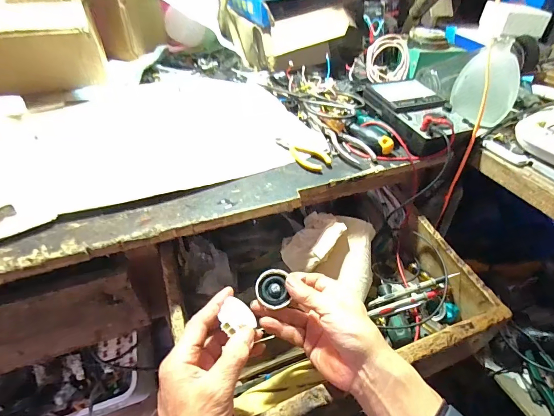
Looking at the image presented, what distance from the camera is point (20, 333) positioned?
443 mm

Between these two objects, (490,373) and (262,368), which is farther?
(490,373)

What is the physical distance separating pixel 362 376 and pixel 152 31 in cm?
73.4

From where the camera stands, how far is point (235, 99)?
1.954 ft

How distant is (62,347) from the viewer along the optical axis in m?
0.486

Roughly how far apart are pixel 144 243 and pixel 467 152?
1.565 feet

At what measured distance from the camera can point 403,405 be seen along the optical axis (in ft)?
0.966

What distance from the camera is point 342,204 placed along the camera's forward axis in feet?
1.959

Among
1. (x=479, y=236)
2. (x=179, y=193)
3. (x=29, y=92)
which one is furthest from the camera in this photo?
(x=479, y=236)

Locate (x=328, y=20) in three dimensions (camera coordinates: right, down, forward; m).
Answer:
(0.102, -0.368, 0.651)

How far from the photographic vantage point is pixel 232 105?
587 mm

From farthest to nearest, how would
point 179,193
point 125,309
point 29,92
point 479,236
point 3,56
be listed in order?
point 479,236 → point 29,92 → point 3,56 → point 125,309 → point 179,193

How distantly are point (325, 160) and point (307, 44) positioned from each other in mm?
319

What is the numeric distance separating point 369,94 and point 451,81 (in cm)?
14.4

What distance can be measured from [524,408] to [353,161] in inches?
21.80

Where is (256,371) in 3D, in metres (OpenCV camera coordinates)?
(-0.026, 0.211, 0.434)

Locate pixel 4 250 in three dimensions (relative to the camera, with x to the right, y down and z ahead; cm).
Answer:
(-28.4, 4.5, 37.1)

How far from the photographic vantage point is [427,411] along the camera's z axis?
0.954 feet

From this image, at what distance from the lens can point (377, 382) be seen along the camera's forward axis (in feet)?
1.005

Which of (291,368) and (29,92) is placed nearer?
(291,368)

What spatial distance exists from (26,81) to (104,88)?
0.132 meters

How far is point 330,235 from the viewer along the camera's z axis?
0.466 meters

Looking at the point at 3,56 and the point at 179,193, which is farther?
the point at 3,56
